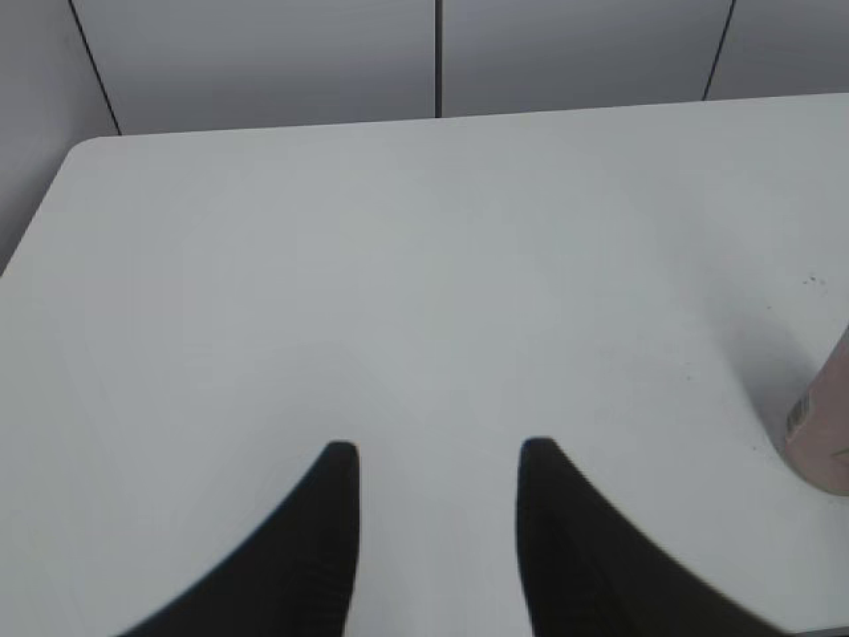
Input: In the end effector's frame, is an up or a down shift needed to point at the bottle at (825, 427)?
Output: down
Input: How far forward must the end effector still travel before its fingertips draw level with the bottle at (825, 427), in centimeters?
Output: 22.1 centimeters
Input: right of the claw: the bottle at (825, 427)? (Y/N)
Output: Y
